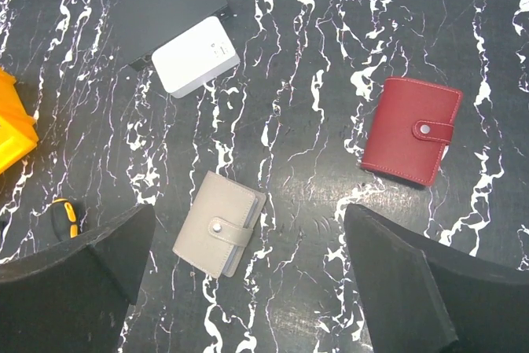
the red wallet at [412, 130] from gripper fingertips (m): 0.268
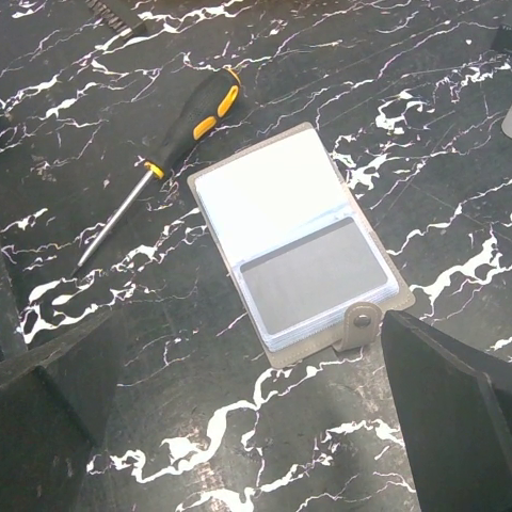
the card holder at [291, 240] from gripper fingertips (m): 0.176
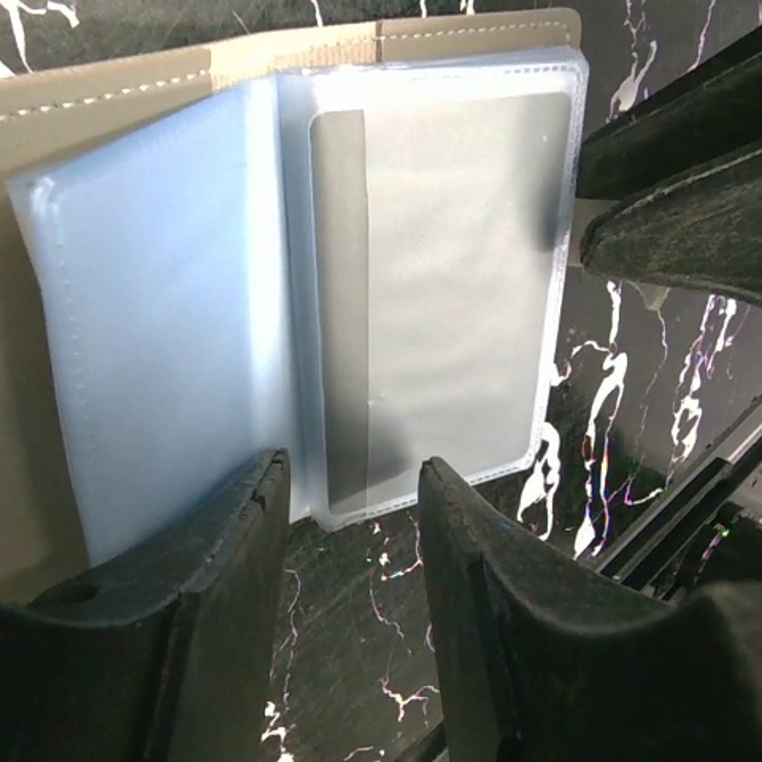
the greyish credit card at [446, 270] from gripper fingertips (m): 0.047
